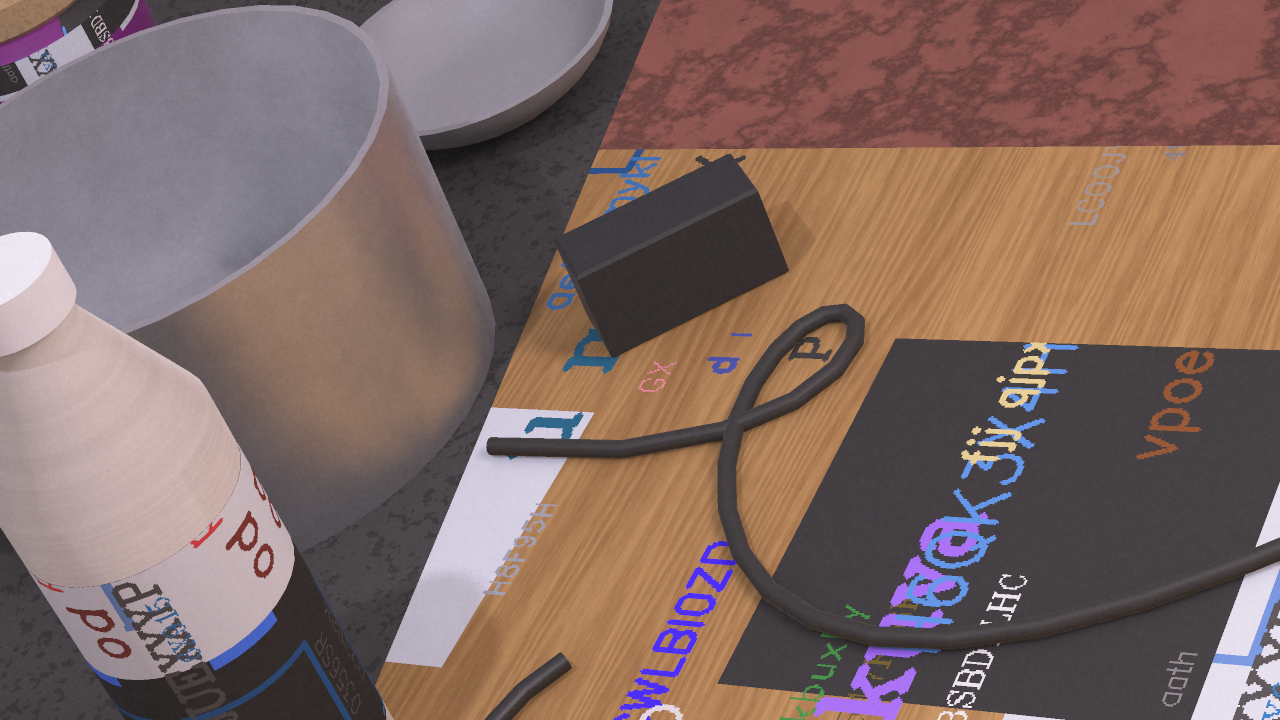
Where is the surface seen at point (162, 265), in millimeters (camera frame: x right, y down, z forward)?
(-162, -32, 972)

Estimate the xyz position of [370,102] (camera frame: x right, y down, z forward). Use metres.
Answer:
(-0.085, -0.081, 0.907)

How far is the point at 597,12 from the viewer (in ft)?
3.288

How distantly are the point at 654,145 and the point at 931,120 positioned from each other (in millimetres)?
244

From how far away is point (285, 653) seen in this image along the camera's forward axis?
71.5cm

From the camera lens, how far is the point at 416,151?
33.93 inches

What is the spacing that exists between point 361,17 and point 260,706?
43.2cm

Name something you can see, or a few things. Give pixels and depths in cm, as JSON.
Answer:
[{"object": "pot", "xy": [220, 182], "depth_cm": 96.1}, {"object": "bowl", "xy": [485, 60], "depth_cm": 102.6}]

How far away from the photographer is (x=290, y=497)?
839 mm

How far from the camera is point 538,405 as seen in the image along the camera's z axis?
0.867m

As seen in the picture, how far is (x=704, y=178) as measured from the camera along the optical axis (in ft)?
2.851

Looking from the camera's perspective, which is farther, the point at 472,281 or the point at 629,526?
the point at 472,281

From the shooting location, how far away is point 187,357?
802mm

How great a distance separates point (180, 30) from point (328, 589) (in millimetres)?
205

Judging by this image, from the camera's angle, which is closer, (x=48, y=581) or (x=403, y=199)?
(x=48, y=581)

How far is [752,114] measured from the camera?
2370 millimetres

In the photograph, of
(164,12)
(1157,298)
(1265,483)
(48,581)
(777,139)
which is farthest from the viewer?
(777,139)

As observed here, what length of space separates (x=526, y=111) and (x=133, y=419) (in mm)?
316
